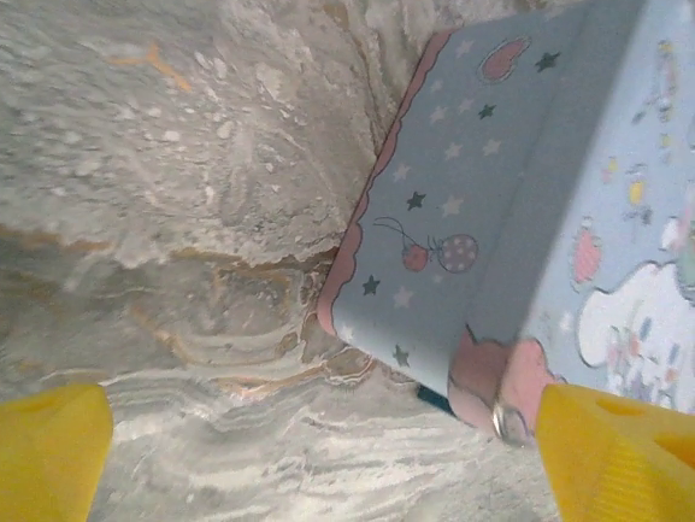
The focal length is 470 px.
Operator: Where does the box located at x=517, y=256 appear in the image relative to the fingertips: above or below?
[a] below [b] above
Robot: b
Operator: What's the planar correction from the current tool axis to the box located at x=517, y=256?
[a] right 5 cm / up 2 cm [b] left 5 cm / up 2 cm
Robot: a
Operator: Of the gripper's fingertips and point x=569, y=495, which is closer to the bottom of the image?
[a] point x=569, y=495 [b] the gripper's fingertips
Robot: a
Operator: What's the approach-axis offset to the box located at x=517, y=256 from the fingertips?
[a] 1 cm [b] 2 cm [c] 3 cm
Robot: c
